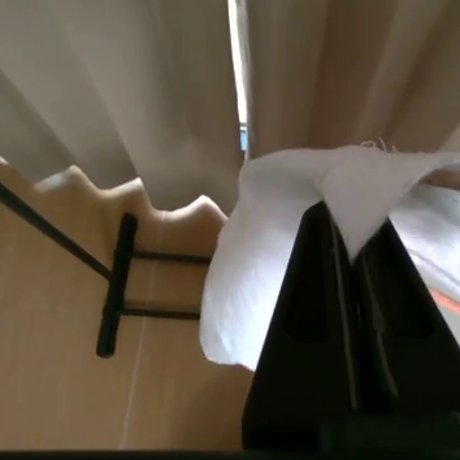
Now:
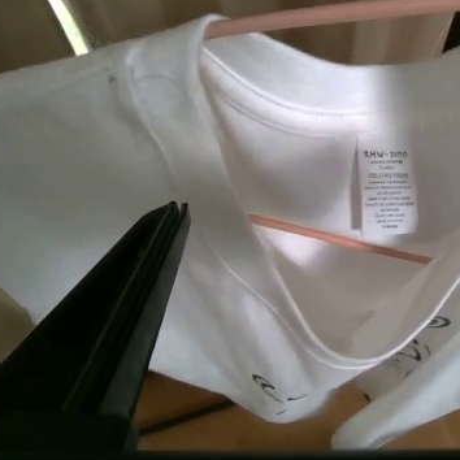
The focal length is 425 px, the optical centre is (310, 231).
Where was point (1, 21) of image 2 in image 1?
out of view
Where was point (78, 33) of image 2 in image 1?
out of view
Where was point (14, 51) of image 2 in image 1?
out of view
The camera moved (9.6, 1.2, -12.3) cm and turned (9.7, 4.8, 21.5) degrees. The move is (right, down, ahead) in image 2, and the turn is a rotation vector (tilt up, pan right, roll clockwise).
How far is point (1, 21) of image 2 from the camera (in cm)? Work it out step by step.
Same point in image 1: out of view, so can't triangulate
Depth by eye ≈ 57.4 cm
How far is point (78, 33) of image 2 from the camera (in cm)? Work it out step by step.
Same point in image 1: out of view, so can't triangulate
Depth by eye ≈ 61.8 cm
